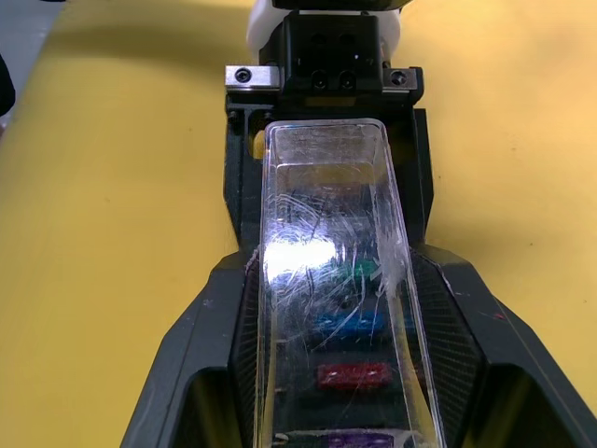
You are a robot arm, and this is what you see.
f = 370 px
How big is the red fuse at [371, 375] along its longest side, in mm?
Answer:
16 mm
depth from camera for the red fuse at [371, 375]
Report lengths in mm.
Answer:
80 mm
